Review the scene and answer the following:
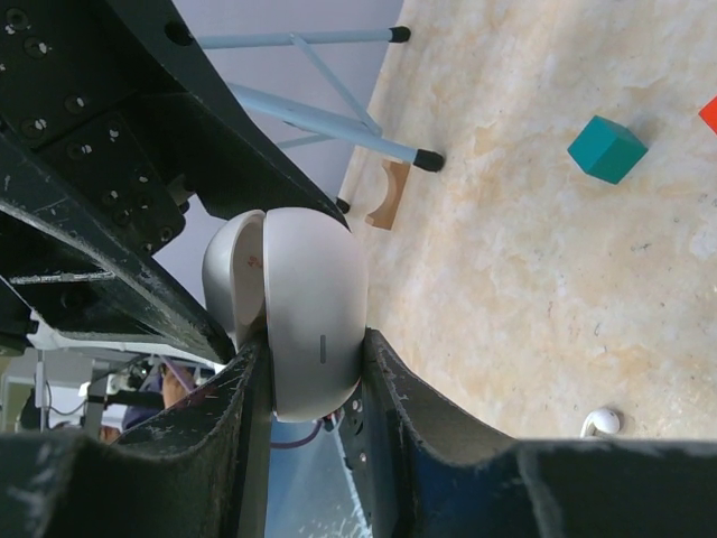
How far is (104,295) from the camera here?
14.5 cm

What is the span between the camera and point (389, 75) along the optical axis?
0.652 metres

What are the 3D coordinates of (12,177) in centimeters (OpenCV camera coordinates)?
(-8.1, -2.2, 10.9)

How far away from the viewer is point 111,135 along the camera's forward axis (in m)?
0.156

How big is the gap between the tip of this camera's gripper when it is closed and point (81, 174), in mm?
94

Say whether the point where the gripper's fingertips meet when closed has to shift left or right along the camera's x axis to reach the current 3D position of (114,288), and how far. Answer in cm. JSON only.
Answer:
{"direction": "left", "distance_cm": 5.7}

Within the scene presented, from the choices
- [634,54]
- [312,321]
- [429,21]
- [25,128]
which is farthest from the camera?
[429,21]

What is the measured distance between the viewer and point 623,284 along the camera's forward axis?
0.273 m

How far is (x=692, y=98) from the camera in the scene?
0.257 metres

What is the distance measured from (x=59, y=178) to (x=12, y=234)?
3.9 centimetres

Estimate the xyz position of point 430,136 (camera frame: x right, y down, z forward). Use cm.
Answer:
(7.5, -13.9, 51.3)

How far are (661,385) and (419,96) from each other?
41.2 centimetres

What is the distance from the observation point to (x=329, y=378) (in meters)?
0.124

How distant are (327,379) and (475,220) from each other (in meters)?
0.315

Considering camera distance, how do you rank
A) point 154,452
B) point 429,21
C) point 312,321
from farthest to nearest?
point 429,21, point 312,321, point 154,452

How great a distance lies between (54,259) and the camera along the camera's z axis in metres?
0.140

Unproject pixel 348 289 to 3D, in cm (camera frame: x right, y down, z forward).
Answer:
(-0.3, 0.5, 11.8)

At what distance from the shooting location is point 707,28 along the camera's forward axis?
0.256 metres

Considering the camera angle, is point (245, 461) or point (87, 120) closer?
point (245, 461)

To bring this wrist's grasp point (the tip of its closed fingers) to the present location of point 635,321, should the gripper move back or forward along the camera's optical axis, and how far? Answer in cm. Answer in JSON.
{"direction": "forward", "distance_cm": 11.3}

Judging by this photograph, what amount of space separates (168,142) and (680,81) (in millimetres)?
263

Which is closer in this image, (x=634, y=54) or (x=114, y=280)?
(x=114, y=280)

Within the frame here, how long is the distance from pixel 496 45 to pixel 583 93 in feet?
0.443

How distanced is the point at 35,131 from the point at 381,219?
0.444 metres

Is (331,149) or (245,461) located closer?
(245,461)

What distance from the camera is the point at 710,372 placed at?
0.223m

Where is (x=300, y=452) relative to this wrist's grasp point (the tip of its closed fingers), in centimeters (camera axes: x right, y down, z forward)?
(-6.9, 23.1, 51.3)
